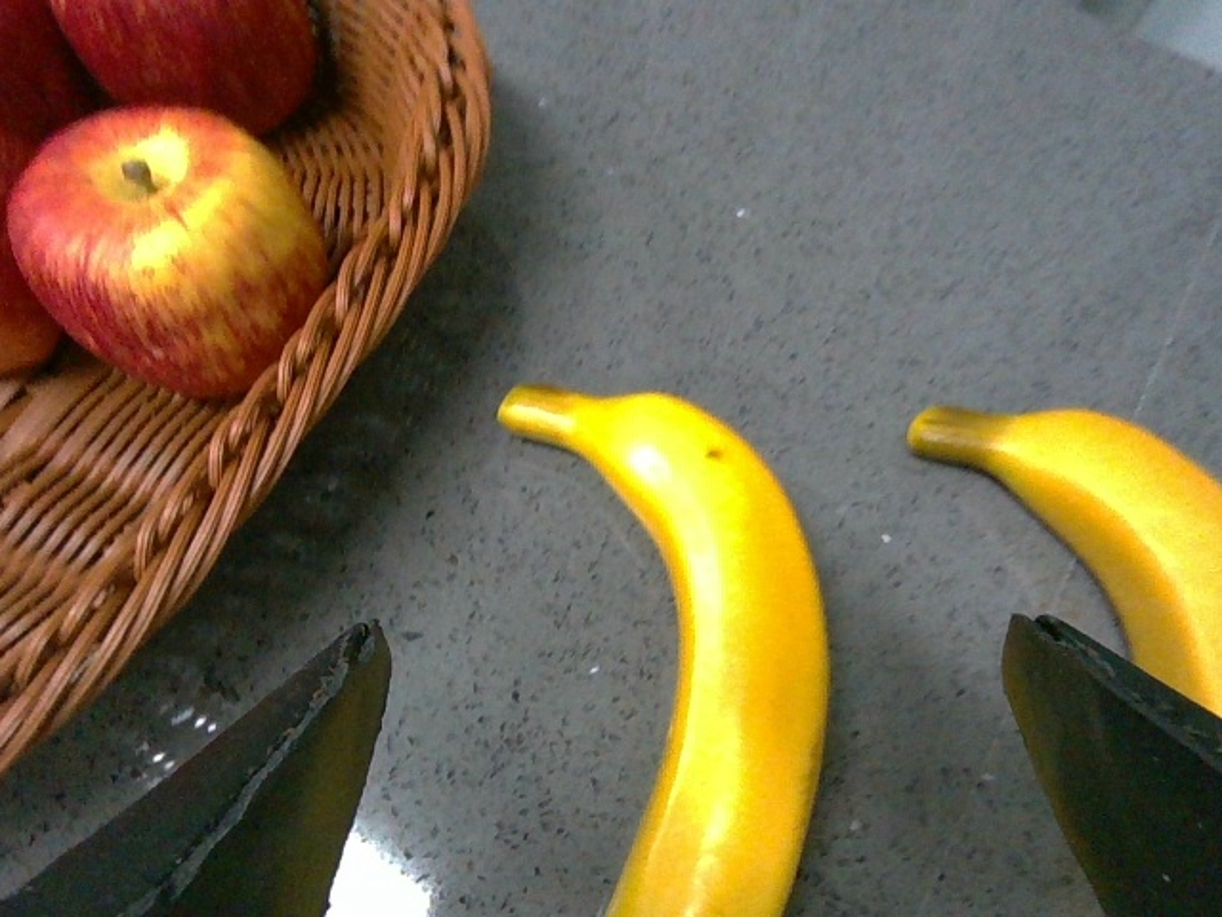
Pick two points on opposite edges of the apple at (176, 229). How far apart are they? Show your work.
Physical size ≈ 6.8 cm
Opposite edges: (89, 348), (247, 132)
Size in pixels = √((247 − 89)² + (348 − 132)²) = 268 px
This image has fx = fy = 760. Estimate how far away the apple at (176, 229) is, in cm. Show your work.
Depth = focal length × physical size ÷ size in pixels = 760 × 6.8 ÷ 268 = 19.3 cm
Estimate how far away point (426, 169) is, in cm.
20.4
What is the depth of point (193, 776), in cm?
7.1
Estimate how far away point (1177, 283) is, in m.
0.28
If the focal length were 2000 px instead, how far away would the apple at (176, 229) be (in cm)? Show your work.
Depth = focal length × physical size ÷ size in pixels = 2000 × 6.8 ÷ 268 = 50.7 cm
